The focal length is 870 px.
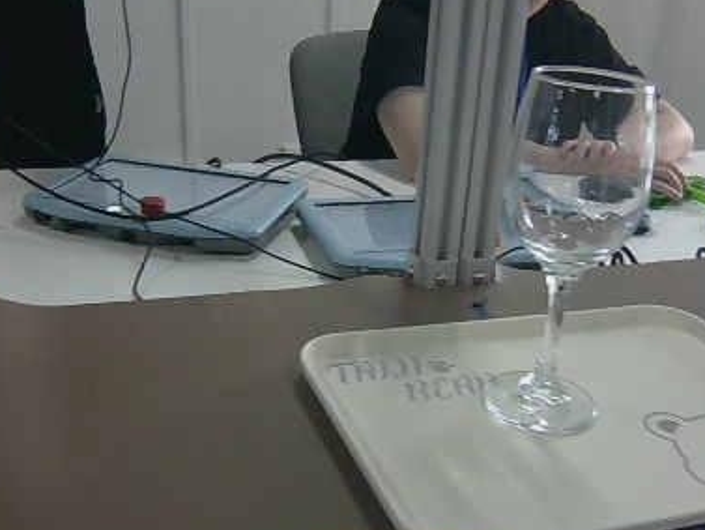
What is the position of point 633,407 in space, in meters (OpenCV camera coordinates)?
(0.174, 0.088, 0.532)

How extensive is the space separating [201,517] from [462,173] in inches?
13.34

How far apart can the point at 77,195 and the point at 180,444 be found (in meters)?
0.648

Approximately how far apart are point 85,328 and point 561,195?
1.058 feet

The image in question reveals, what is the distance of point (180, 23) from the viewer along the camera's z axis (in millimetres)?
2412

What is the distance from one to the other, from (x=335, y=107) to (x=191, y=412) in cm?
126.3

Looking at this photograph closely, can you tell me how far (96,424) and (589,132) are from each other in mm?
305

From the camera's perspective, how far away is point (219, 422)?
1.595ft

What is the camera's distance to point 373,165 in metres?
1.337

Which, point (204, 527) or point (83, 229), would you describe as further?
point (83, 229)

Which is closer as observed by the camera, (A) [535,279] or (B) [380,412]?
(B) [380,412]

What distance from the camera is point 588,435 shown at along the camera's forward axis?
0.498m

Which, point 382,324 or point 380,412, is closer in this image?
point 380,412

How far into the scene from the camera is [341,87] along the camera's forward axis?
1692 mm

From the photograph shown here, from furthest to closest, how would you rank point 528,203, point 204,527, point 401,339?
point 401,339 > point 528,203 > point 204,527

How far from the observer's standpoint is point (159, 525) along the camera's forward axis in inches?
15.82

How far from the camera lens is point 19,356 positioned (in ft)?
1.766

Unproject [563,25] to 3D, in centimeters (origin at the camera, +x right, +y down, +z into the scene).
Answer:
(35.2, -39.7, 148.2)

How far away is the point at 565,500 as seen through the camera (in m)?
0.439

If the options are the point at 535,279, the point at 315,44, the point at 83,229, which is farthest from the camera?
the point at 315,44

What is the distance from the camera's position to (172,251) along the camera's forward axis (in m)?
0.976

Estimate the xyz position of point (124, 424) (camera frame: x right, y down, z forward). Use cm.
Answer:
(-12.6, 8.8, 47.8)

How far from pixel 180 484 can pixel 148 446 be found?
0.128ft
